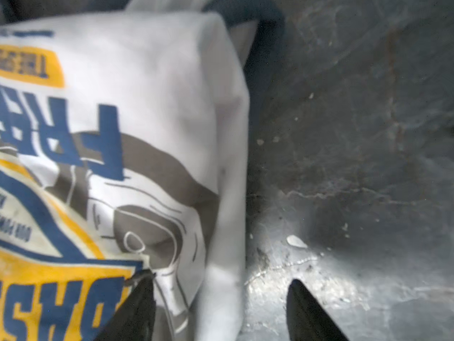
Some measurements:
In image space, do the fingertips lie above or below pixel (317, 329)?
above

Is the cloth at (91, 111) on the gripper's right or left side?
left

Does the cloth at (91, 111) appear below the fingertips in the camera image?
no

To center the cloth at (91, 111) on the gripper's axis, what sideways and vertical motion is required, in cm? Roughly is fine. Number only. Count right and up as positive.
-4, 6

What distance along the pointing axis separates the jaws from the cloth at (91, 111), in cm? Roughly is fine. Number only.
1

